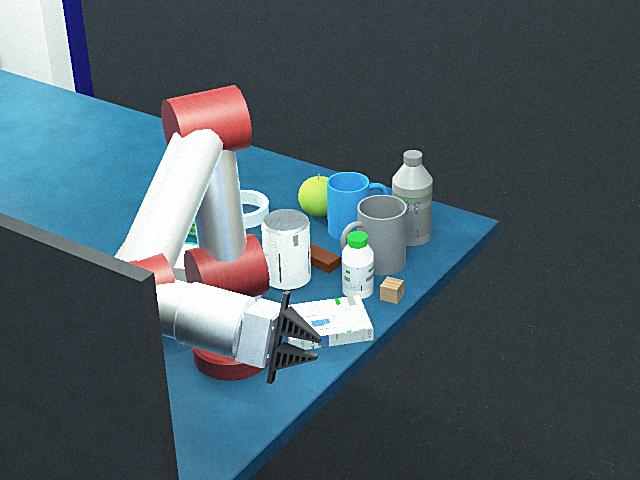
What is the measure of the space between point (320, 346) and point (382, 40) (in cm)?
343.9

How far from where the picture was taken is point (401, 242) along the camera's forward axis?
6.080 feet

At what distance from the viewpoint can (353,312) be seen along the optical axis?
68.77 inches

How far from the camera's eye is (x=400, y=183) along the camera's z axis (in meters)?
1.89

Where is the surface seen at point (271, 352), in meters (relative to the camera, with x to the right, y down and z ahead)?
(-0.056, 0.129, 1.345)

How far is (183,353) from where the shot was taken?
1.71 m

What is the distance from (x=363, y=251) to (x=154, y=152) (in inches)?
24.80

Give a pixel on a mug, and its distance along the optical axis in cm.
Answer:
(382, 231), 182.6 cm

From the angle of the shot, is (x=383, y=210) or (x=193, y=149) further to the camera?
(x=383, y=210)

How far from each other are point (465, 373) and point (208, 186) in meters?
1.68

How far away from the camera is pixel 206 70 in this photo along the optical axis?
15.644 feet

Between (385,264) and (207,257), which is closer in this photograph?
(207,257)

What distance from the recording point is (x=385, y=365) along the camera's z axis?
10.210 feet

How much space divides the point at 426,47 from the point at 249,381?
3.46 meters

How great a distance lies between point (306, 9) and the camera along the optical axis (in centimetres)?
531.7

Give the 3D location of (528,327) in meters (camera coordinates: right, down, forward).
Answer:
(0.576, 0.242, 3.239)

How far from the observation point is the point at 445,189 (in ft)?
12.79

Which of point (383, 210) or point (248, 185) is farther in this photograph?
point (248, 185)
